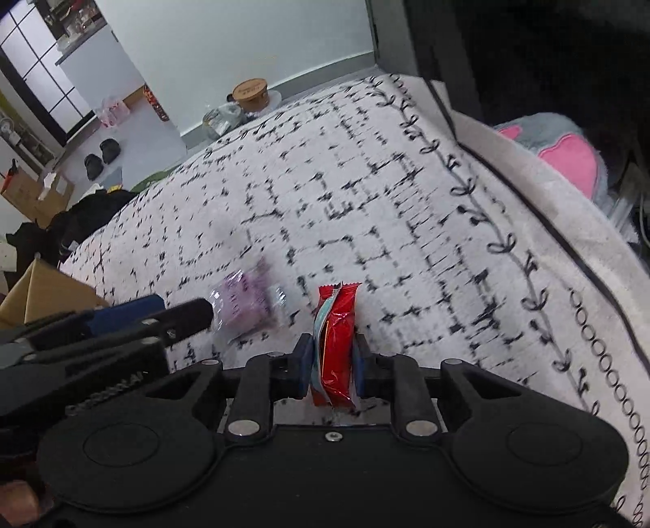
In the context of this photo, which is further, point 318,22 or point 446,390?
point 318,22

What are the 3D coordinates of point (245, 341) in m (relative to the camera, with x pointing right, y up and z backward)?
(-0.059, -0.050, -0.192)

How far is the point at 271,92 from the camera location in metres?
1.016

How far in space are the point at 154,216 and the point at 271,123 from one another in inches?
6.08

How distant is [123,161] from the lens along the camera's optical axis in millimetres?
1290

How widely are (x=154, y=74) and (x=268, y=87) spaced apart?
485 mm

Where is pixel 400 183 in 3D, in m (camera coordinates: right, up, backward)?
(0.048, 0.059, -0.207)

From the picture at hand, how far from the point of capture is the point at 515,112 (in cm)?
17.8

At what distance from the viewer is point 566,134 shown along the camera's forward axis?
143mm

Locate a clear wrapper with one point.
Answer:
(248,302)

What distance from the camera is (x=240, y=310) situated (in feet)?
0.595

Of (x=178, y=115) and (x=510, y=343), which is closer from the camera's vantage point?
(x=510, y=343)

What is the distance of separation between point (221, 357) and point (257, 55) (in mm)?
1203

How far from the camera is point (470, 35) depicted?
148mm

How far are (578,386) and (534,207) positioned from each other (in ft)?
0.386

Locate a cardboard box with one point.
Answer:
(49, 295)

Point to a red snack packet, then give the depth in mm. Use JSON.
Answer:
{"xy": [335, 345], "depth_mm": 128}

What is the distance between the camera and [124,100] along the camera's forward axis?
1640mm

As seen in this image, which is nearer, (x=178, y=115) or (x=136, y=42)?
(x=136, y=42)

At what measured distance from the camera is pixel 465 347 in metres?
0.152
